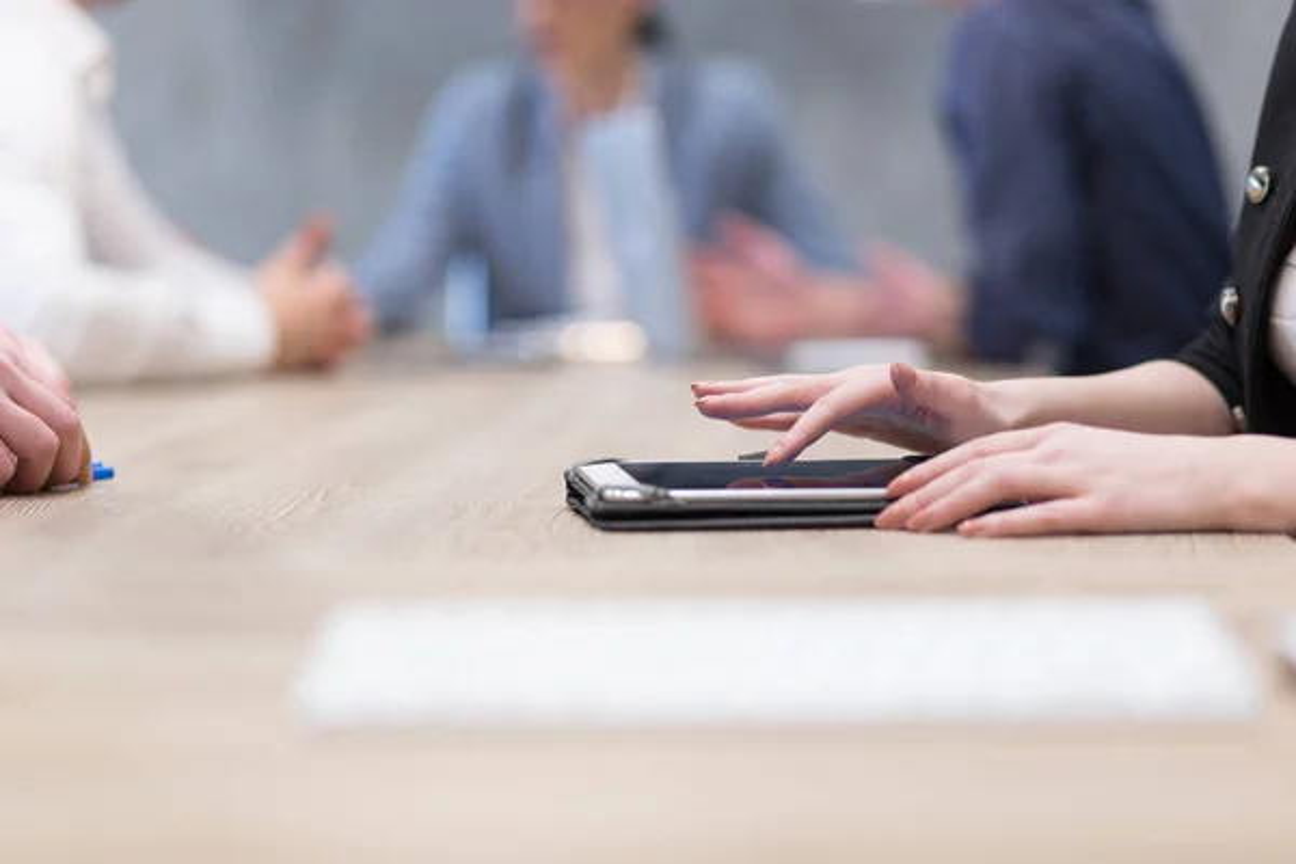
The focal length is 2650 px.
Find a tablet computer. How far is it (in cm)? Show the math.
Position in the image: (731, 493)
Opposite edges: (571, 497), (921, 459)
Size in the image = √((921 - 571)² + (497 - 459)²) = 352 px
Physical size ≈ 16.8 cm
Distance = focal length · physical size / size in the image = 2650 · 16.8 / 352 = 126.5 cm
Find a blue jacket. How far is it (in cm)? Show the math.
Position in the image: (521, 186)
Opposite edges: (387, 221), (789, 143)
Size in the image = √((789 - 387)² + (221 - 143)²) = 409 px
Physical size ≈ 50.1 cm
Distance = focal length · physical size / size in the image = 2650 · 50.1 / 409 = 324.6 cm
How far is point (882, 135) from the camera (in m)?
3.738
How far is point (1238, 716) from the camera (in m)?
1.022
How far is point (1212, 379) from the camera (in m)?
1.434
